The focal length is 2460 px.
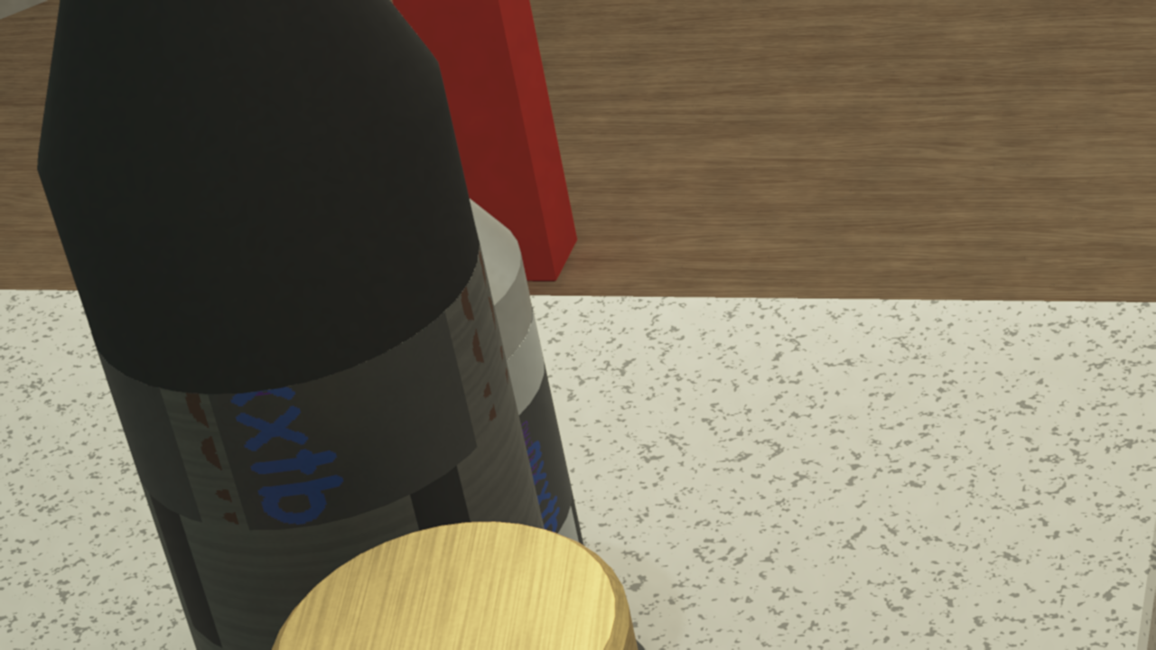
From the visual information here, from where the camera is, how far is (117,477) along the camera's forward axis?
69.6 centimetres

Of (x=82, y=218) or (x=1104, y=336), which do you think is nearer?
(x=82, y=218)

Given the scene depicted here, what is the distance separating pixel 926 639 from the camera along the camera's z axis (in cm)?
58.0

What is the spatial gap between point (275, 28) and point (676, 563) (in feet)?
0.794

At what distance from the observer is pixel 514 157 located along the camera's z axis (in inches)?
91.30

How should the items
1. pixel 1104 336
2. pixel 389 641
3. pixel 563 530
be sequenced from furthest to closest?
1. pixel 1104 336
2. pixel 563 530
3. pixel 389 641

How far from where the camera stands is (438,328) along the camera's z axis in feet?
1.481

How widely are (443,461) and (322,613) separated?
0.069 meters

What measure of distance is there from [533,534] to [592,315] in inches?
12.61

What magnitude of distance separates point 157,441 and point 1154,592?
253 millimetres

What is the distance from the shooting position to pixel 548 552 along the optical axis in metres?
0.402

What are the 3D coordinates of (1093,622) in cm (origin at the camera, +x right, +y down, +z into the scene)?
(12.1, 7.0, 57.5)

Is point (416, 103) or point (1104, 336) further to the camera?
point (1104, 336)

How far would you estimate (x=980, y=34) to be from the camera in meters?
2.672

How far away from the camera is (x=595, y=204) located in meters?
2.506

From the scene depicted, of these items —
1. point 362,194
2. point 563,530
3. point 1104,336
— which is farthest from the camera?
point 1104,336

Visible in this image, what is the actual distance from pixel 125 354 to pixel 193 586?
5.6 cm

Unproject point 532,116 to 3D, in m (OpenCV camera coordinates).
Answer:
(-0.043, -0.196, 2.316)

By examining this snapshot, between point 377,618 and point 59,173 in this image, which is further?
point 59,173

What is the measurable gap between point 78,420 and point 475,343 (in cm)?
29.2

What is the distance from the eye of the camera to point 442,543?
16.09 inches

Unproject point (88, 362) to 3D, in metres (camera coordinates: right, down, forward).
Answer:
(-0.150, 0.011, 0.751)

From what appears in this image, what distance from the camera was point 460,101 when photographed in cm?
230.0
